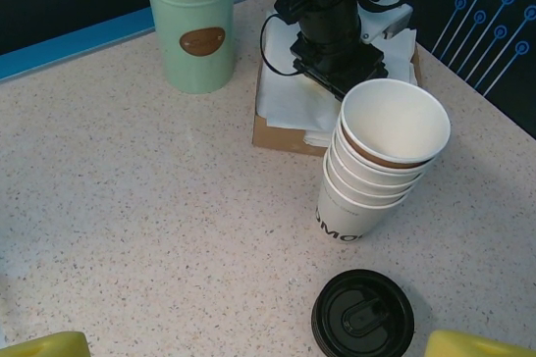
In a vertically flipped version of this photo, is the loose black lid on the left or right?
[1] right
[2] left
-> 1
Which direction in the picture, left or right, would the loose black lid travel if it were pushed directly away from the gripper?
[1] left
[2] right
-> 2
